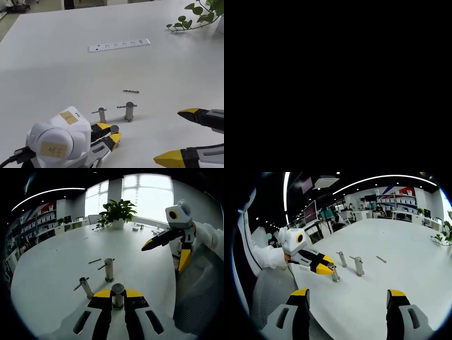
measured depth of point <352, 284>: 21.2 centimeters
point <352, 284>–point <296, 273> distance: 30.5 centimeters
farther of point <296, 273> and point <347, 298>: point <296, 273>
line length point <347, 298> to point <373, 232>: 48.8 centimeters
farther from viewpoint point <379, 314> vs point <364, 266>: point <364, 266>
